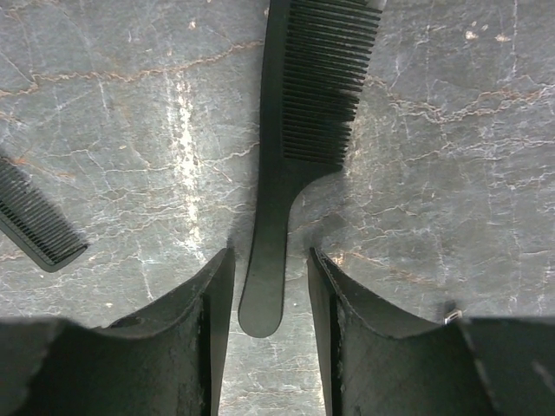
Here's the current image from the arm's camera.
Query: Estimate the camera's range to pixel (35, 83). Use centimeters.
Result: 12.5 cm
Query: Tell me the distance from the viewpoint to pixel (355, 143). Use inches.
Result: 5.1 in
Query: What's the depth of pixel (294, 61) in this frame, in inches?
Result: 4.7 in
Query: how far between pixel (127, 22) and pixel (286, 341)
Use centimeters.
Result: 15.6 cm
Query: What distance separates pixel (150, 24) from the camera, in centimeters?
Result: 11.6 cm
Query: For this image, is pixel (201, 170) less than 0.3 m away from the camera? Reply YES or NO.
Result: YES
